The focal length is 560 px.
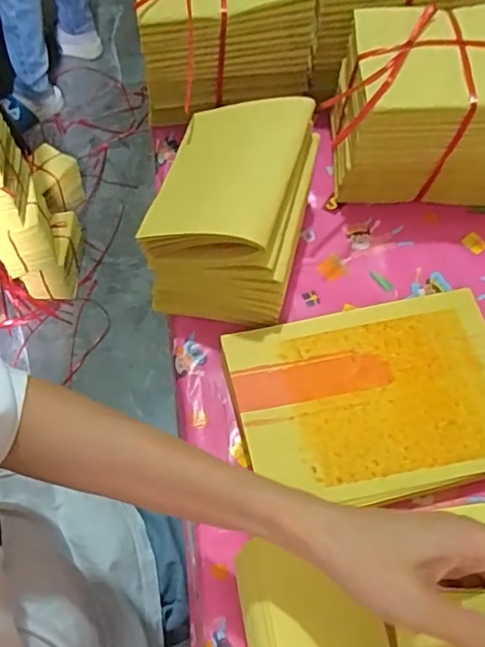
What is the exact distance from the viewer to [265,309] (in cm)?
50.3

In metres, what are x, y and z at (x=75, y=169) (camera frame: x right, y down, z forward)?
(-0.450, -0.393, 1.475)

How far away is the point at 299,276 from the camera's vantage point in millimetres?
565

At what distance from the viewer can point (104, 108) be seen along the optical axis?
1667 mm

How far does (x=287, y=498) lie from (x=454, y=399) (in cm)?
22.9

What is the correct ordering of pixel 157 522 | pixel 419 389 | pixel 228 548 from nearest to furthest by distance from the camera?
1. pixel 228 548
2. pixel 419 389
3. pixel 157 522

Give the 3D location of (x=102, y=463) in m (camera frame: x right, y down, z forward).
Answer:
(-0.088, 0.088, 0.331)

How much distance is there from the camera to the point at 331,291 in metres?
0.559

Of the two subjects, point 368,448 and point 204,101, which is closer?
point 368,448

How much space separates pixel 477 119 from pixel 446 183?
7.8cm

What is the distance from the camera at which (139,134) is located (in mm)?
1587

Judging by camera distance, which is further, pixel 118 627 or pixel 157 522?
pixel 157 522

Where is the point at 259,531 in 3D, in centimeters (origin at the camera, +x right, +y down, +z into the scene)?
(0.8, 12.2, 31.5)

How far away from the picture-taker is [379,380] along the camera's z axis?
1.609 feet

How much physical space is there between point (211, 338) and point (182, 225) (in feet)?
0.392

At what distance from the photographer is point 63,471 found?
34.2 centimetres

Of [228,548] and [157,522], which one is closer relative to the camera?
[228,548]

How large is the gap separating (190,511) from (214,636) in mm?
147

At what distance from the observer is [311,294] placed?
0.552 metres

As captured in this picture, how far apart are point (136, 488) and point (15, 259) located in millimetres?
1030

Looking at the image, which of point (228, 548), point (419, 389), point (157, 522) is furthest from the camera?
point (157, 522)

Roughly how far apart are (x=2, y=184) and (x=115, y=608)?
846mm

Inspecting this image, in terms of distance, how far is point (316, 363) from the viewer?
0.496 m
